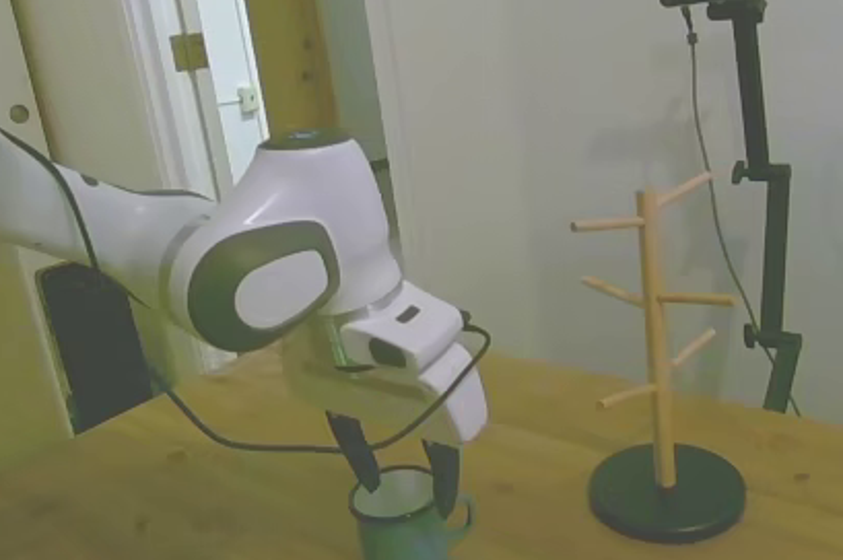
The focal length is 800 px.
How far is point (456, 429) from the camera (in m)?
0.62
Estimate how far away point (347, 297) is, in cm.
60.4
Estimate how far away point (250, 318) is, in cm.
53.5
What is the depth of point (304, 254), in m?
0.55
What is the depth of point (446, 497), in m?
0.69
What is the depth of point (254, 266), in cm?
52.6
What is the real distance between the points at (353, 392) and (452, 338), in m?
0.12
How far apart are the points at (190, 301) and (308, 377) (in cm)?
20.7
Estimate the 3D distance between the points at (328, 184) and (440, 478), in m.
0.28
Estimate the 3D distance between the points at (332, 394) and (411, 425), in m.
0.09
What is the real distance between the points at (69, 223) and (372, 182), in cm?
21.5
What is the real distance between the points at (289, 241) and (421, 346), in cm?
12.7
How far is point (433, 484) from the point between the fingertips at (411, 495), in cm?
5.8
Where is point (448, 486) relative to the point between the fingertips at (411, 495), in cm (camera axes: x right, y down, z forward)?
3.4, -2.2, -4.5
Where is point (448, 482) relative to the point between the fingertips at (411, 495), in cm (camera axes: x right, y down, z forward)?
3.4, -2.6, -4.7
